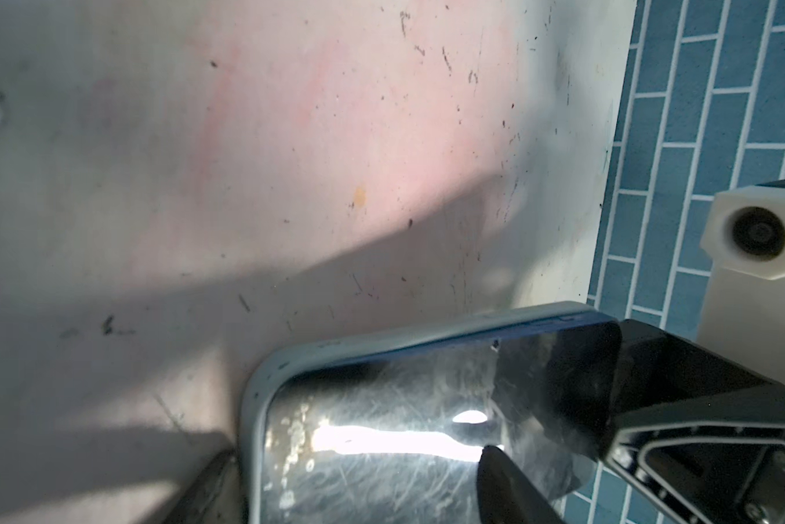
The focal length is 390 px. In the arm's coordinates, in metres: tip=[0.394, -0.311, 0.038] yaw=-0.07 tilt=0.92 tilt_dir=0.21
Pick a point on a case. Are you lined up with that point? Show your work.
Case: pixel (257, 432)
Spot straight below the gripper: (329, 450)
Gap right in the picture ~ -0.015 m
Gap up in the picture ~ 0.011 m
Picture right, in the arm's axes = (cos(yaw), sin(yaw)) = (cos(-0.07), sin(-0.07)) = (0.998, -0.070)
Picture up, in the arm's axes = (-sin(yaw), cos(yaw)) = (0.070, 0.998)
Move = gap right * picture right + gap up * picture up = -0.015 * (0.998, -0.070) + 0.011 * (0.070, 0.998) = (-0.014, 0.012) m
New position = tip + move = (0.394, -0.311) + (-0.014, 0.012) = (0.380, -0.299) m
Length of the move = sqrt((-0.014)**2 + 0.012**2) = 0.018 m
Lined up (within 0.02 m)? 0.018 < 0.02, so yes
